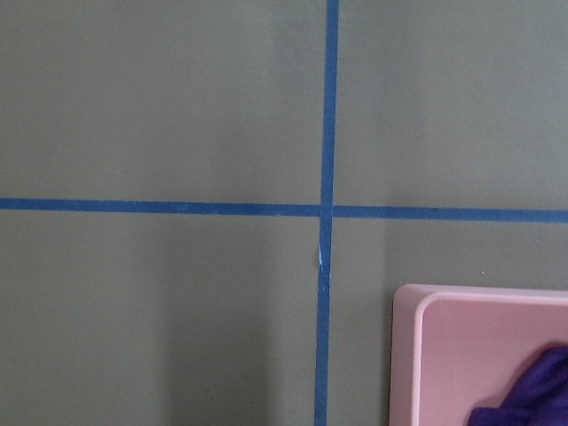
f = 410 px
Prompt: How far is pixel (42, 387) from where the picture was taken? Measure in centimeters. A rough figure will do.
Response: Its depth is about 35 cm.

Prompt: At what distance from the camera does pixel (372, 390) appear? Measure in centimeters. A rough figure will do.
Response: 33 cm from the camera.

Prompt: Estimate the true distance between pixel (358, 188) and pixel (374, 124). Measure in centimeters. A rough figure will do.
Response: 5 cm or so.

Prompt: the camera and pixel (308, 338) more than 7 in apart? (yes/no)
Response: yes

